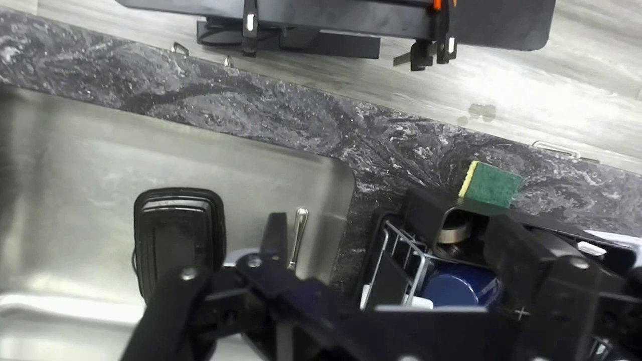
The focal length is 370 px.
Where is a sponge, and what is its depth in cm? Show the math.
Location: (491, 184)
Opposite edges: (465, 177), (513, 195)
Apparent span = √((513 − 465)² + (195 − 177)²) = 51 px
Actual span ≈ 8.1 cm
Distance from the camera = focal length × actual span ÷ apparent span = 370 × 8.1 ÷ 51 = 58.8 cm
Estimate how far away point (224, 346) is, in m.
0.72
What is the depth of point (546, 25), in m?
0.54
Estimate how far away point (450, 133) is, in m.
0.55
